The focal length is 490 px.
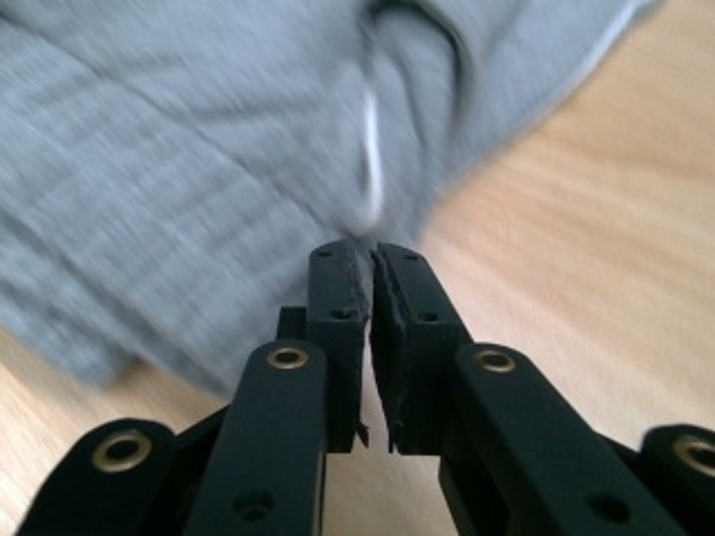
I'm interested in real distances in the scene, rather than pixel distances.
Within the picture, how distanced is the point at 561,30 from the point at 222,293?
17.0 centimetres

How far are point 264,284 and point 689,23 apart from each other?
0.224m

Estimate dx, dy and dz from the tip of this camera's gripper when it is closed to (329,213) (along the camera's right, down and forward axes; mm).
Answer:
(-8, -20, 4)

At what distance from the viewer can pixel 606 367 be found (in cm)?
13.3

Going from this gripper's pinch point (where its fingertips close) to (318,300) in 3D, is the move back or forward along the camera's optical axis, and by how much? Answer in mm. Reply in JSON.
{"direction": "back", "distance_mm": 32}

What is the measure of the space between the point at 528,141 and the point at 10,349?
16.5 cm

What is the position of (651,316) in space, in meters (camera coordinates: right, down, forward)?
(0.083, 0.014, 0.143)

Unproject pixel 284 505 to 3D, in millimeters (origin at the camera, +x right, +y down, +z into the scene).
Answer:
(-7, 23, 46)

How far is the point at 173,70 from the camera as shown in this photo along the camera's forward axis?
136 mm

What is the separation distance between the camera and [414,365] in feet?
0.248

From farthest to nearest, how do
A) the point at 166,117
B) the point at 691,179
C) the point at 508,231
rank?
the point at 691,179 > the point at 508,231 > the point at 166,117

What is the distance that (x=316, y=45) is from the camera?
153 mm

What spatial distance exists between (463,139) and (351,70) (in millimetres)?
42

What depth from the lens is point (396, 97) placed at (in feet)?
0.479

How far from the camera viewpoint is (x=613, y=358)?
0.135 m

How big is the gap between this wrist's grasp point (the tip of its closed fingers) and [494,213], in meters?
0.061

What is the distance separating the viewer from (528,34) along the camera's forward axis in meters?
0.183

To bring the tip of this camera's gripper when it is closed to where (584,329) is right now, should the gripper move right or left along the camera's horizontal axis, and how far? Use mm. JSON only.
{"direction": "right", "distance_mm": 61}

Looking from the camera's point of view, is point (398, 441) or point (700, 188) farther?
point (700, 188)

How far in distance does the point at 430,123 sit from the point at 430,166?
0.013 metres

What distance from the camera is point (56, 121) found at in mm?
106

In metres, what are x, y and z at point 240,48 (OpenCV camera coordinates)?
(-0.036, -0.068, 0.146)

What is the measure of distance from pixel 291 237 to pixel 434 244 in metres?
0.050

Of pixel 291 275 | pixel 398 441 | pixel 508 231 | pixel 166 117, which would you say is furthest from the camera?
pixel 508 231

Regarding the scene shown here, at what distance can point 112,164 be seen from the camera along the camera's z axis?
0.103 m

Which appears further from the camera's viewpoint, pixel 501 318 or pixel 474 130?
pixel 474 130

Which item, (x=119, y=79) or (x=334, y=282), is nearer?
(x=334, y=282)
